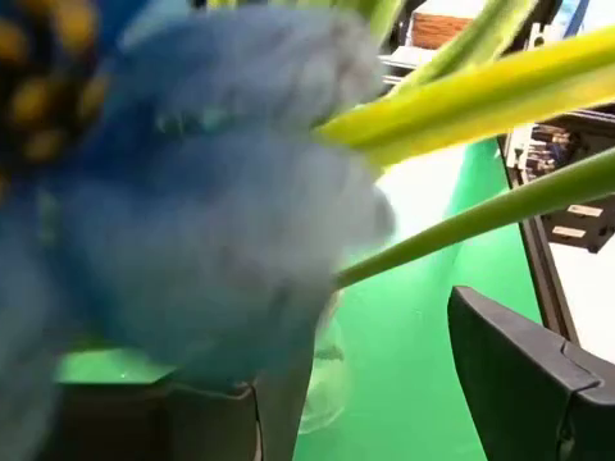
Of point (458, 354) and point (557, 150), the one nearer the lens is point (458, 354).
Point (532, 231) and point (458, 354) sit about 33.0cm from each other.
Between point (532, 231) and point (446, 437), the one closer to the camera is point (446, 437).
